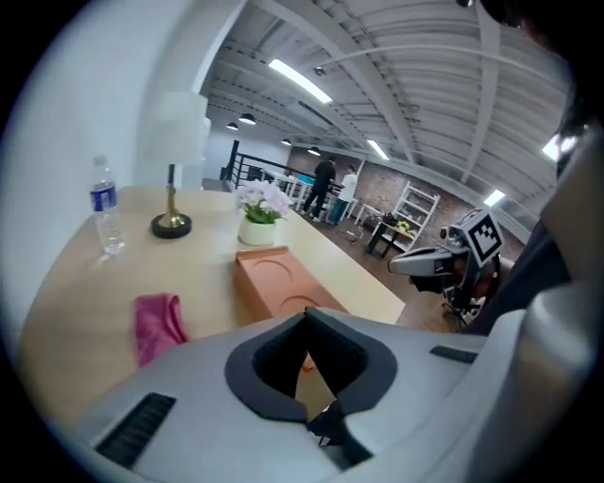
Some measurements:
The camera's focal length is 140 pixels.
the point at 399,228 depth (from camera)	2.45 m
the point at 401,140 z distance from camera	2.63 m
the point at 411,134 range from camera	2.46 m
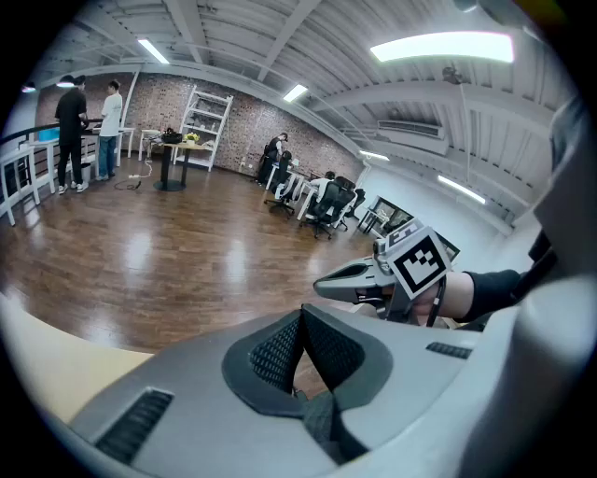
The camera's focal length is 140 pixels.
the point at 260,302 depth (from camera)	1.03 m
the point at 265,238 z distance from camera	1.80 m
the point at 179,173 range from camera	2.30 m
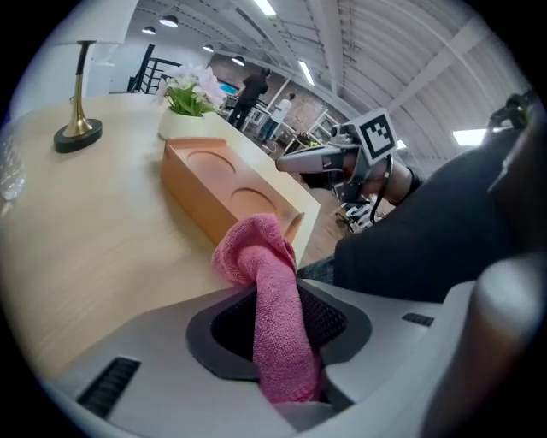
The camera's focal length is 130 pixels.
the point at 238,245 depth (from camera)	0.10 m
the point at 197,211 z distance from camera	0.18 m
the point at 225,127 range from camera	0.53 m
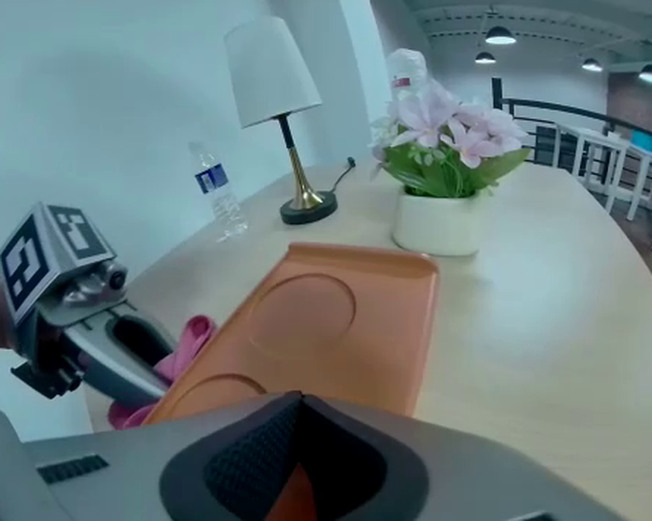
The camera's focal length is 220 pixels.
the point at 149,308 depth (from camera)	0.34 m
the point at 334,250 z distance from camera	0.20 m
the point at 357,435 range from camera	0.06 m
